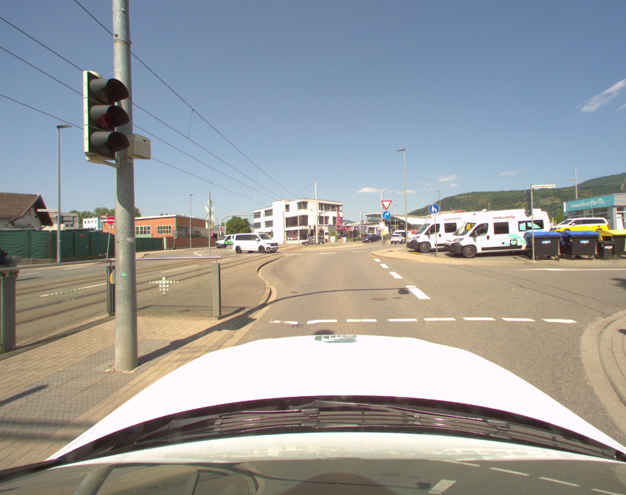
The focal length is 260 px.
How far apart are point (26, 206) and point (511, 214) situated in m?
47.3

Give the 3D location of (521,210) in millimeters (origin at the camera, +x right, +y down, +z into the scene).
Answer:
(11887, -2052, 14007)

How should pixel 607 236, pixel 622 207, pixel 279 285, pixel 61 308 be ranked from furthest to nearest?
pixel 622 207 → pixel 607 236 → pixel 279 285 → pixel 61 308

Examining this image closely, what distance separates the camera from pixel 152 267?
1463cm

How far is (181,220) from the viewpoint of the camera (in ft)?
158

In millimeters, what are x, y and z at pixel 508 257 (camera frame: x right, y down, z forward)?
(11063, 559, 14054)

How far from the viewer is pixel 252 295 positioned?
670 cm

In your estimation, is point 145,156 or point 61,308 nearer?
point 145,156

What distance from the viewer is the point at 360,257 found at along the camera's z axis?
17.4 metres

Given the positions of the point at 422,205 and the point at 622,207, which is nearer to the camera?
the point at 422,205

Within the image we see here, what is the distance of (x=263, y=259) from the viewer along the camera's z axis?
1787cm

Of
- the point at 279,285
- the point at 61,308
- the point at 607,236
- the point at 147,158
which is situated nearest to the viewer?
the point at 147,158

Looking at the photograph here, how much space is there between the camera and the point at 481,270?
33.7ft

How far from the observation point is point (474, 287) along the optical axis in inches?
282

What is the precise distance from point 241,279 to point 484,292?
7.27 meters

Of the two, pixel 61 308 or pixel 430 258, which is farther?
pixel 430 258

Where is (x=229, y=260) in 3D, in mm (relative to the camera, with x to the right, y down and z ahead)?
(-5280, 814, 17402)

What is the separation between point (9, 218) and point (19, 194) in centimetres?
776

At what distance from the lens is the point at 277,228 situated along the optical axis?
74.9 metres

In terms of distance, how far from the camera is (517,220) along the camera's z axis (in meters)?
14.0

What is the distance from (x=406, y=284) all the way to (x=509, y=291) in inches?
103

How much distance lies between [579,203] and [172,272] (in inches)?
1813

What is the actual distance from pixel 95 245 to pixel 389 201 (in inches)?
913
